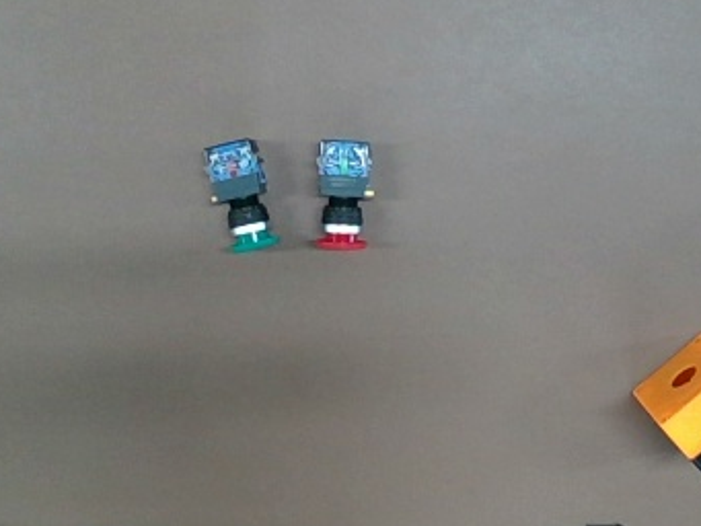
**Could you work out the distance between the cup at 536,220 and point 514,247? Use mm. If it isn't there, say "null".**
null

**does the camera sit more than 200 mm from point 669,107**
Yes

**How far away does point 260,397 sit from the point where this was shot? Use mm.**
I'd estimate 625 mm.

**Compute the depth of the green-capped button in camera coordinates. Use mm. If it isn't there, say "null".**
Maybe 570 mm.

